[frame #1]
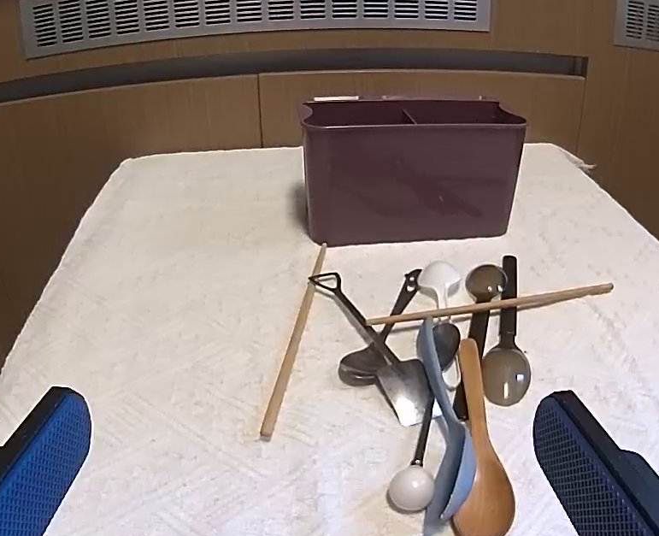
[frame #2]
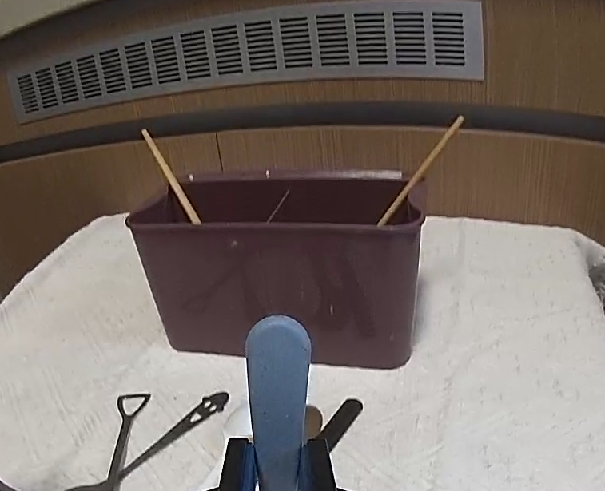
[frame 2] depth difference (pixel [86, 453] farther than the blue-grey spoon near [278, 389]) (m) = 0.156
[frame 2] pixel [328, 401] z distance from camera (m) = 0.295
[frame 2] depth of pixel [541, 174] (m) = 0.467
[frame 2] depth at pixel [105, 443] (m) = 0.275
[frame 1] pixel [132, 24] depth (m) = 0.556
